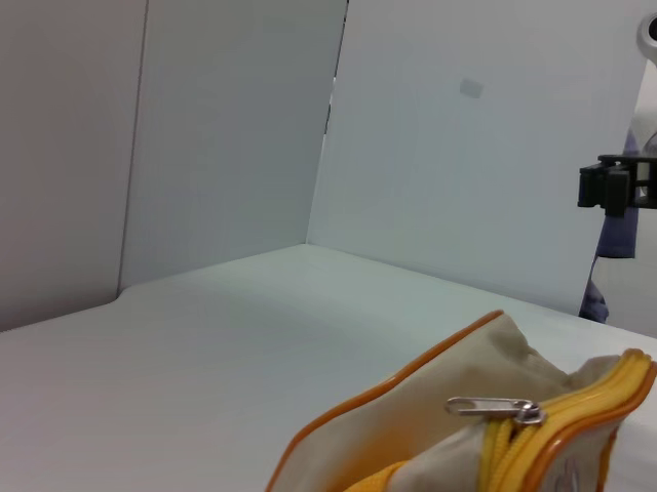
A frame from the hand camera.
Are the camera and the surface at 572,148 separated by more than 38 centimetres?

yep

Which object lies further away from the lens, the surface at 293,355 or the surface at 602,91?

the surface at 602,91

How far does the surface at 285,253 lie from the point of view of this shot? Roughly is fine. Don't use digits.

eighty-nine centimetres

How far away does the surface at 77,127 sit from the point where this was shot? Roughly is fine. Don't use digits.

fifty-three centimetres

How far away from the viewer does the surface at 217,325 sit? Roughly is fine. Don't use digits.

fifty-seven centimetres

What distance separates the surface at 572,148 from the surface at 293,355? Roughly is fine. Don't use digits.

fifty centimetres

